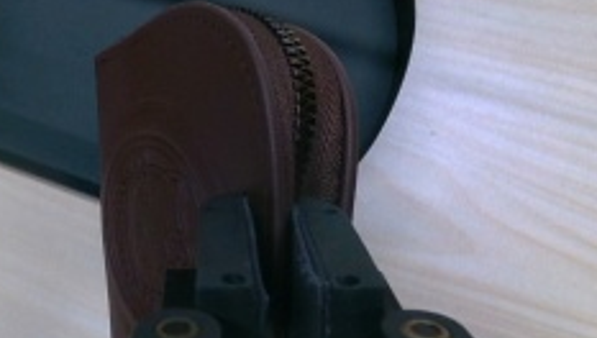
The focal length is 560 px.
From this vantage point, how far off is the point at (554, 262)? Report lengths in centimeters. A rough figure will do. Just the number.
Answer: 24
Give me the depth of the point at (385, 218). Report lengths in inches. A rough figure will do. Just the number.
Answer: 10
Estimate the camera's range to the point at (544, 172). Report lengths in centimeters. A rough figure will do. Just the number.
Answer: 25
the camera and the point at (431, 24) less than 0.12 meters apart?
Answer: No.
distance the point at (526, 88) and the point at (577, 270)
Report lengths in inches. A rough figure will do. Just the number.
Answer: 3
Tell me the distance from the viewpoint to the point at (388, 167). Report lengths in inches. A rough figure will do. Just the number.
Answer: 10
